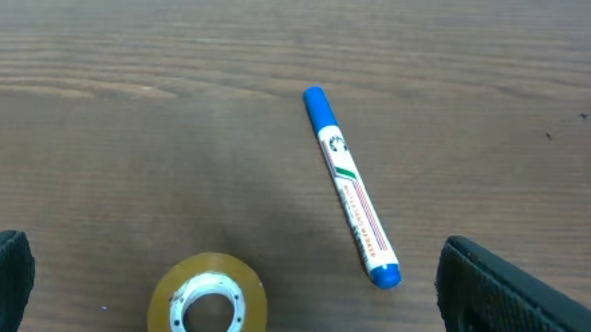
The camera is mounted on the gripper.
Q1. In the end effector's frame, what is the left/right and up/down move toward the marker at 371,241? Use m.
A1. right 0.075 metres; down 0.094 metres

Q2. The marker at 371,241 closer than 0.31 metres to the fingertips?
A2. yes

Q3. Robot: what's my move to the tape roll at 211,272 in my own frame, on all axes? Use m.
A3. left 0.009 metres; down 0.098 metres; forward 0.086 metres

